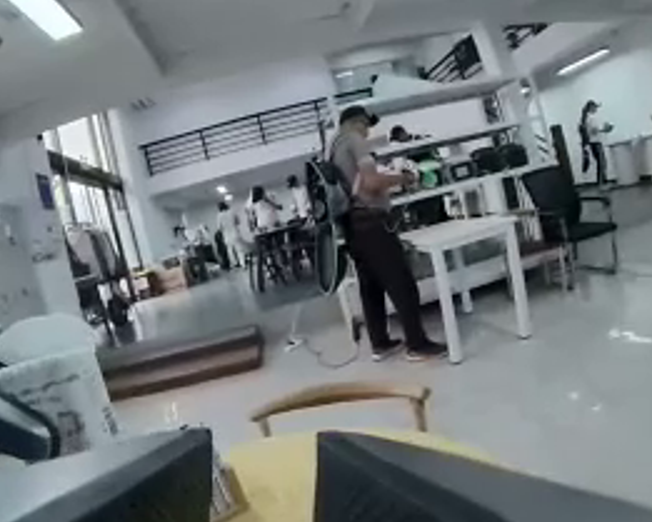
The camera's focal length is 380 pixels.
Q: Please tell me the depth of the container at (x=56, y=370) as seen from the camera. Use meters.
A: about 0.187m
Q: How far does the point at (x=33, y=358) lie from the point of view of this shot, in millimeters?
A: about 190mm
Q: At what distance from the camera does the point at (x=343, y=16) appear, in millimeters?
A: about 3359mm
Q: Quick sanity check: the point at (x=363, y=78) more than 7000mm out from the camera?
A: no
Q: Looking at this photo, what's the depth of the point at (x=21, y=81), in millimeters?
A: about 2482mm
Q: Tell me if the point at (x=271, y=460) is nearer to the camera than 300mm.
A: no
